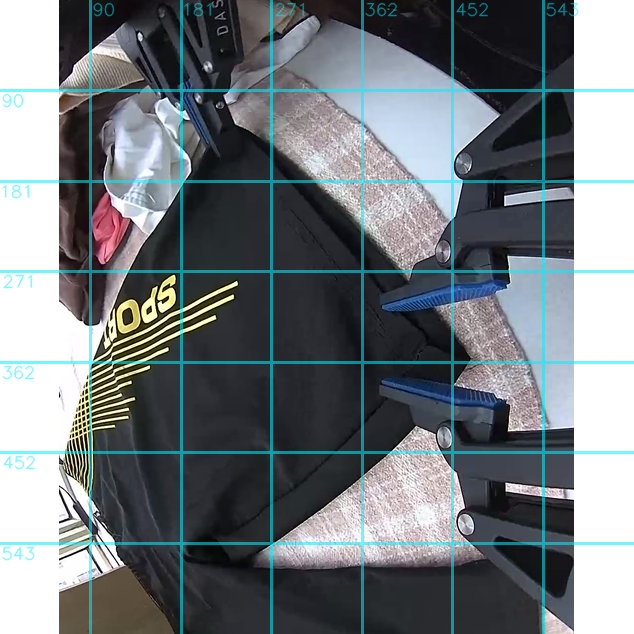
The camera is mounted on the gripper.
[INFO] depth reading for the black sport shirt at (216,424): 20 cm.
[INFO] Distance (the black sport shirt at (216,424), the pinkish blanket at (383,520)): 14 cm.
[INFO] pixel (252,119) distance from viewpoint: 22 cm.
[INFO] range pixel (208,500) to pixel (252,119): 33 cm.
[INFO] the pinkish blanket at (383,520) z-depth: 16 cm.
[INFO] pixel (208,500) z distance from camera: 19 cm.
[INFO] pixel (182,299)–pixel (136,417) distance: 13 cm.
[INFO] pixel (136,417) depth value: 24 cm.
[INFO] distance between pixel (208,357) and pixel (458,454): 19 cm.
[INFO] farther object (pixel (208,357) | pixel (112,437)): Pixel (112,437).
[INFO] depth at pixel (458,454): 7 cm.
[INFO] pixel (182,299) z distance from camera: 22 cm.
